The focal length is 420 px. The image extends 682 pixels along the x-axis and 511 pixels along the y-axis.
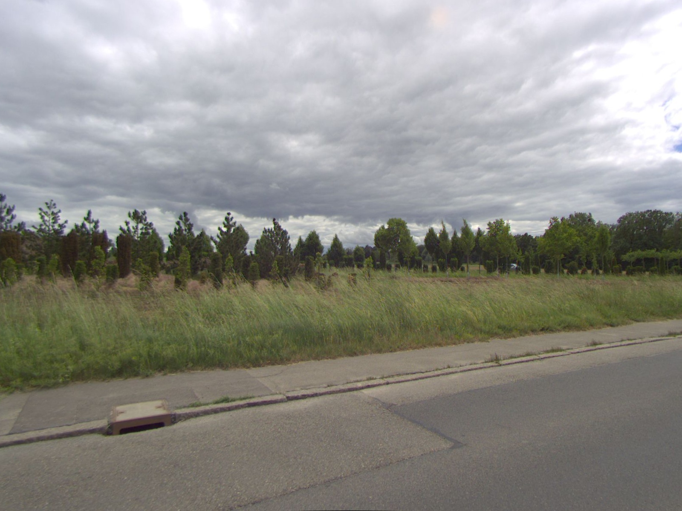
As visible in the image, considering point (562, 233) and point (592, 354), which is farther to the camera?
point (562, 233)

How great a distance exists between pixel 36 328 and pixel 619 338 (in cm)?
1010

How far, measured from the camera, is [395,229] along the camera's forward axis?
36.5m

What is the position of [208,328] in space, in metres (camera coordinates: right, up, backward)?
(-2.09, -1.10, -6.67)

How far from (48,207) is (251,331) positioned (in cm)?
2845

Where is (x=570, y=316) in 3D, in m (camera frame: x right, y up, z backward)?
(5.56, -1.43, -10.06)

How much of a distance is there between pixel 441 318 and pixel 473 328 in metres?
0.71

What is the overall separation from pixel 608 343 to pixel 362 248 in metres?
48.6

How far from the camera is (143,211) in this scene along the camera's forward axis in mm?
28076

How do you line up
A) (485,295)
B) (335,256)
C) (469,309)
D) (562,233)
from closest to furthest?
(469,309) → (485,295) → (562,233) → (335,256)

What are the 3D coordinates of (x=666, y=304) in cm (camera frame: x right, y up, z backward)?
(1042, -150, -1322)

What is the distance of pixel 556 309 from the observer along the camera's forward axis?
10.5m

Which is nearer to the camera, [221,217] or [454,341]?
[454,341]

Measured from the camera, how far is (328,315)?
25.1 feet

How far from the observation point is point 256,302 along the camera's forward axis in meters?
8.05

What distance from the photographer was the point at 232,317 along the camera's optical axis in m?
7.24

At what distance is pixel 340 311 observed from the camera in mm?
8030

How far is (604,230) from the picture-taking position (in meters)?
34.4

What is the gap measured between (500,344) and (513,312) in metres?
2.37

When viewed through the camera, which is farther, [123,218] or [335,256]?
[335,256]

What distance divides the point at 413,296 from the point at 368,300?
977mm

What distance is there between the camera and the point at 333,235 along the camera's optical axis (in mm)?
56437

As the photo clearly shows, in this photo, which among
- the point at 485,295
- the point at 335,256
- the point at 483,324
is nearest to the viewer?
the point at 483,324
